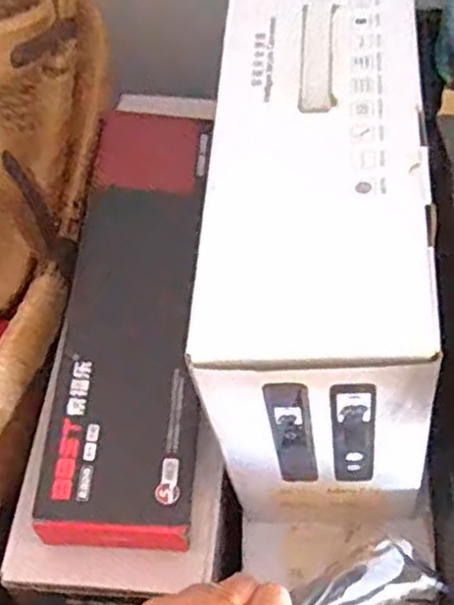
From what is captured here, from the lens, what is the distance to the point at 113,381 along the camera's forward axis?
595 millimetres

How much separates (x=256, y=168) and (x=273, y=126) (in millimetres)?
36

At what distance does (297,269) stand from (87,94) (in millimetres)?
363

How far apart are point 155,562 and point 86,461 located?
0.087m

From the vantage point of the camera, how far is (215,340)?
15.17 inches

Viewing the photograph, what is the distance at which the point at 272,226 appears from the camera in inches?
16.71

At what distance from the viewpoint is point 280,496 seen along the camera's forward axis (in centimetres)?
51.0

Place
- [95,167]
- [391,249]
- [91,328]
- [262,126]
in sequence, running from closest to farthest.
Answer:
[391,249] < [262,126] < [91,328] < [95,167]

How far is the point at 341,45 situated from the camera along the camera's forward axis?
0.506 m

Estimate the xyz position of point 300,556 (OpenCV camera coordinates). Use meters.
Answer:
(0.054, 0.187, 0.533)

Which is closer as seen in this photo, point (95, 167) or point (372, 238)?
point (372, 238)

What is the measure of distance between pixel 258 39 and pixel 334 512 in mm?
325

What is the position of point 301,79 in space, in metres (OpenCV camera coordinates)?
(0.048, -0.139, 0.493)

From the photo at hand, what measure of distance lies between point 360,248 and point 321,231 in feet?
0.082

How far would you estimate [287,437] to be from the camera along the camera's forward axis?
0.430 m

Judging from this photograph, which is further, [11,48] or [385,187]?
[11,48]

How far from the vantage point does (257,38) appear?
521mm

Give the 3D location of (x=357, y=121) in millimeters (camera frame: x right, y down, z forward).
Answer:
(79, -108, 463)

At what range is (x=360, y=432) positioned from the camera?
424 mm

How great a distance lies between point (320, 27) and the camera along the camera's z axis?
519 mm

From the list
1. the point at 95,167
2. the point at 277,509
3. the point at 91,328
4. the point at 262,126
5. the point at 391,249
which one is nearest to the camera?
the point at 391,249

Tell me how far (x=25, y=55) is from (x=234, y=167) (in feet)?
0.641

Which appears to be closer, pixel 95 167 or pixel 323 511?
pixel 323 511
